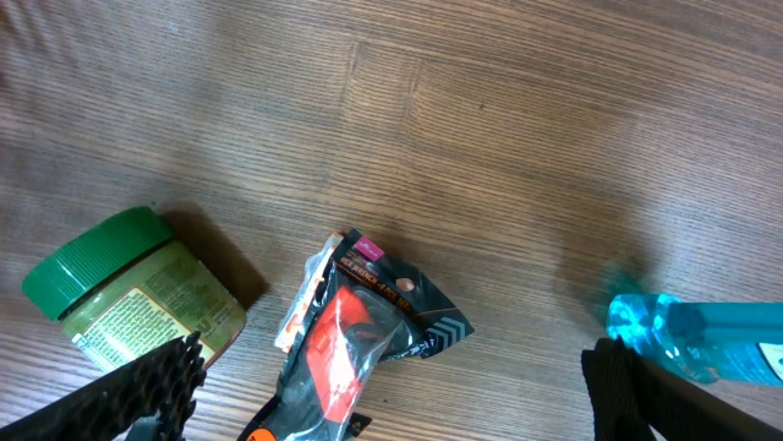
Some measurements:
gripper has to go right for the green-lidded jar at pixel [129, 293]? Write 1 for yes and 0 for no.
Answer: 0
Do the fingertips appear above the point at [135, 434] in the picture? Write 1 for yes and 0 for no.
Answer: 1.
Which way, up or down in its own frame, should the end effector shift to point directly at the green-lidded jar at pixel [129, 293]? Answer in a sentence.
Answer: To aim directly at the green-lidded jar at pixel [129, 293], the end effector must shift, in its own frame, down.
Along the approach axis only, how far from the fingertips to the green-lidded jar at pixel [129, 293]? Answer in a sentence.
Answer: Along the tool axis, the green-lidded jar at pixel [129, 293] sits beyond the tool tip by 75 mm.
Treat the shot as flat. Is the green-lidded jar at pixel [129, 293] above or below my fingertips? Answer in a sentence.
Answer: The green-lidded jar at pixel [129, 293] appears above the fingertips in the shot.
